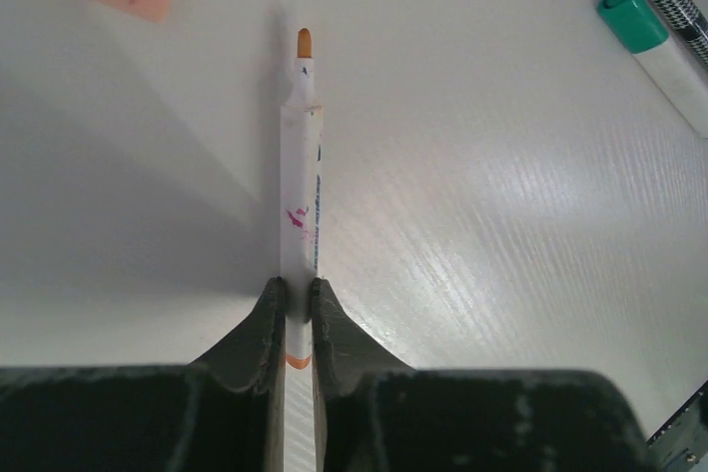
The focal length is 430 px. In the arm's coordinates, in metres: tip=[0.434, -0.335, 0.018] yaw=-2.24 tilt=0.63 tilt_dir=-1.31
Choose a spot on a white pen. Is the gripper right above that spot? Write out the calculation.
White pen: pixel (301, 132)
Going straight down, the gripper lands at: (297, 281)
Offset right in the picture ≈ -0.002 m
Offset up in the picture ≈ 0.053 m
Picture right, in the arm's axes = (cos(yaw), sin(yaw)) = (cos(-2.24), sin(-2.24)) = (-0.620, -0.784)
Picture up, in the arm's axes = (-sin(yaw), cos(yaw)) = (0.784, -0.620)
Move = offset right × picture right + offset up × picture up = -0.002 × (-0.620, -0.784) + 0.053 × (0.784, -0.620) = (0.043, -0.031) m
New position = tip + move = (0.434, -0.335) + (0.043, -0.031) = (0.477, -0.366) m
Distance to move = √(0.043² + (-0.031)²) = 0.053 m
Lined up (within 0.02 m)? 0.053 ≥ 0.02, so no
